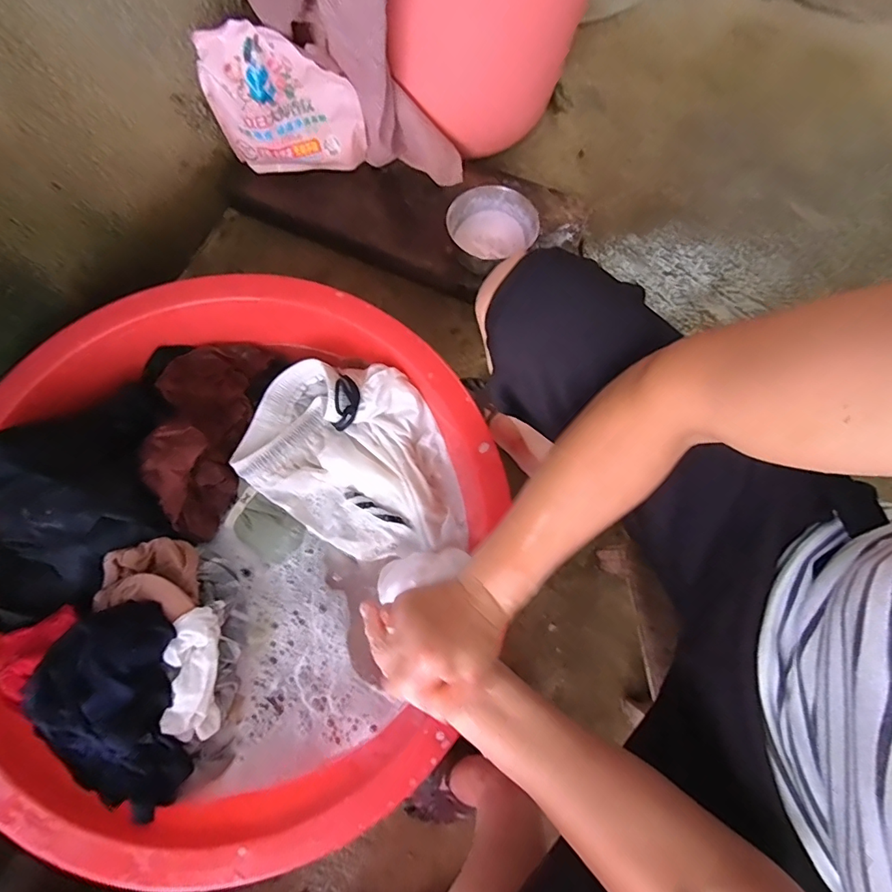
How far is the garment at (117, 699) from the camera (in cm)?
53.6
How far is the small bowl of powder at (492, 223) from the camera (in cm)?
75.9
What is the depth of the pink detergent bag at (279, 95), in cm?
70.5
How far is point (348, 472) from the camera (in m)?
0.589
